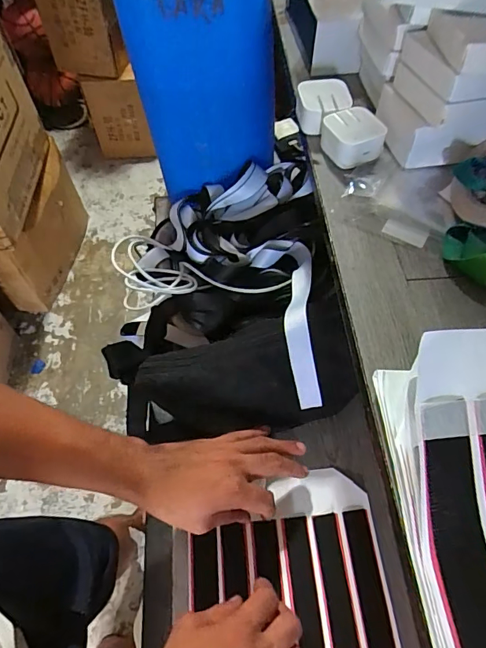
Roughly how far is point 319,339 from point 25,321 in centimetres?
145.2

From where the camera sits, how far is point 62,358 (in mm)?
1562

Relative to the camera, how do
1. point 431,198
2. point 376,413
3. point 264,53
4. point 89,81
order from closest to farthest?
point 376,413, point 431,198, point 264,53, point 89,81

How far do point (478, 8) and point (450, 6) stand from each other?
0.020 metres

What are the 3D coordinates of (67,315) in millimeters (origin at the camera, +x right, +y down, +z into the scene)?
(-658, -33, 1675)

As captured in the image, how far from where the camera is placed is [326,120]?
38.8 cm

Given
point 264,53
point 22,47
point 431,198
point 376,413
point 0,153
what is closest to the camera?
point 376,413

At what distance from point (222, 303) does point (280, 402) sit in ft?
0.466

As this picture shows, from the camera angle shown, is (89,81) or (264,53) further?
(89,81)

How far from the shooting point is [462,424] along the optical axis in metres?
0.230

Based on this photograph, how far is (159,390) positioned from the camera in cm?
51.1

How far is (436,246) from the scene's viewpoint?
348 mm

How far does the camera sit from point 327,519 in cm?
51.3

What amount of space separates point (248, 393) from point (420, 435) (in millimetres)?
289

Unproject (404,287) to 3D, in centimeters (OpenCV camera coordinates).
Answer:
(11.8, -2.7, 32.6)

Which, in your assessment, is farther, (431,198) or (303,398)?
(303,398)

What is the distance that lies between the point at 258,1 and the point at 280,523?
0.590 m

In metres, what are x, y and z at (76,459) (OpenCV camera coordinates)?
(-0.146, 0.119, 0.393)

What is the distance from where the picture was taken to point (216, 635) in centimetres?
38.7

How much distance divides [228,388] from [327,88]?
0.319m

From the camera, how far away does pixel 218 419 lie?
0.541m

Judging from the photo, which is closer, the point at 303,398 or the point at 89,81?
the point at 303,398

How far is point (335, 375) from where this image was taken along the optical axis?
51.7 centimetres
